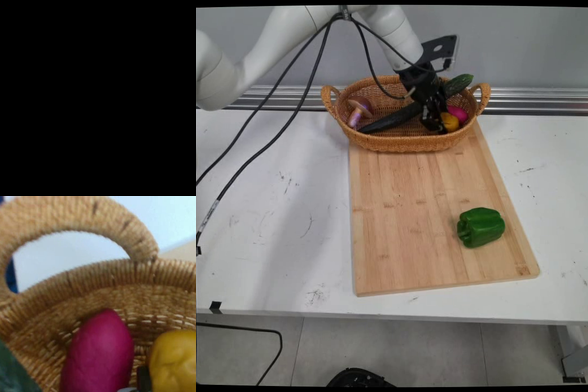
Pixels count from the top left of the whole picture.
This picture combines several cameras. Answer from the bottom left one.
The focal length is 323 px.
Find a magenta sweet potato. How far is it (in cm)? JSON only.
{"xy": [97, 357], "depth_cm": 20.9}
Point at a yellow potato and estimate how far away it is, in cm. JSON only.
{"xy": [192, 357], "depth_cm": 16.1}
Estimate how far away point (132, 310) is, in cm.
22.7
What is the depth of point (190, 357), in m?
0.161
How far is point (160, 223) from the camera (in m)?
0.293
